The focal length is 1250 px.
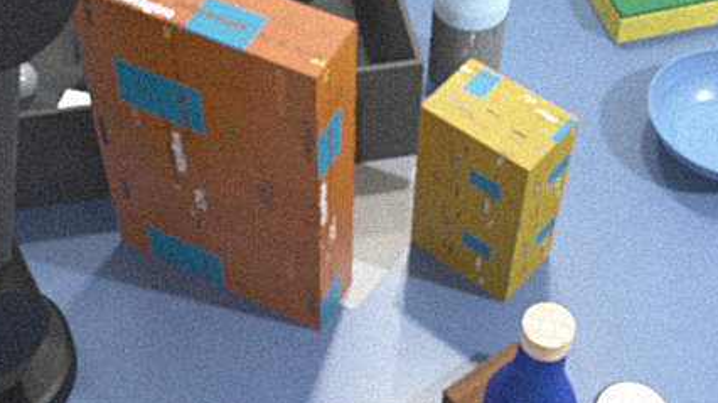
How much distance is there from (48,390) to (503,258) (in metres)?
0.37

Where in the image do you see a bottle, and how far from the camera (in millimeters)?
(467, 12), 1075 millimeters

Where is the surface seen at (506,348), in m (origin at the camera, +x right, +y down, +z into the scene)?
(0.113, 0.112, 0.976)

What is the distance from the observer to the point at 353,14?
1.24 meters

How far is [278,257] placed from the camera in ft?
3.15

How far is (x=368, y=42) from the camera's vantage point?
3.978ft

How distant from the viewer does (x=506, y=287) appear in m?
1.02

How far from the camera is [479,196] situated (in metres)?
0.96

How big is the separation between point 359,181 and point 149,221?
19.9 cm

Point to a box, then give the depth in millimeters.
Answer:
[489,177], 937 millimeters

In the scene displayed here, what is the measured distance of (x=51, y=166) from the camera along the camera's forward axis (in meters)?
1.05

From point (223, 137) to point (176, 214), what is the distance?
5.37 inches

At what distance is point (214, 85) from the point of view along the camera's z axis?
0.83 m

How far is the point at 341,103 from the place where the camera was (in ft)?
2.76

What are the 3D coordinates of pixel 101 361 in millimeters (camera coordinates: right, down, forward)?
(-206, 129, 998)
